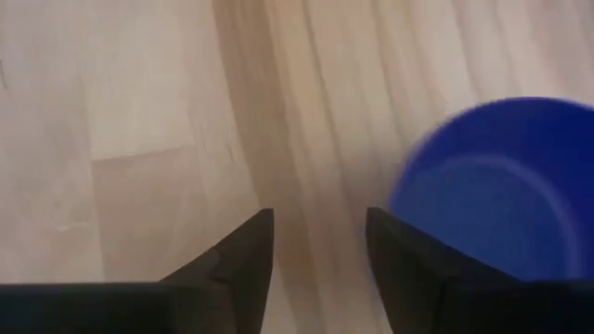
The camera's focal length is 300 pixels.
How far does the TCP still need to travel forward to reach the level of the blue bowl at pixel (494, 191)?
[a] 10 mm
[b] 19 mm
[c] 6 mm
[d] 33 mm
[d] 33 mm

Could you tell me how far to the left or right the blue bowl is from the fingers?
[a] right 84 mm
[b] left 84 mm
[a] right 84 mm

